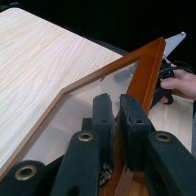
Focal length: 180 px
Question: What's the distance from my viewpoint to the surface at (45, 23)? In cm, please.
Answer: 53.7 centimeters.

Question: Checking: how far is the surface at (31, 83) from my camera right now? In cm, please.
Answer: 38.4 centimeters.

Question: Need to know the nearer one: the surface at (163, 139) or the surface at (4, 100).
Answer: The surface at (163, 139).

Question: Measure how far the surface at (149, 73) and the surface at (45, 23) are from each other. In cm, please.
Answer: 47.0 centimeters.

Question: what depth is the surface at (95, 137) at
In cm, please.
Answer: 7.3 centimeters.

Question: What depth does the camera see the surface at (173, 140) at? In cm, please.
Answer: 7.1 centimeters.

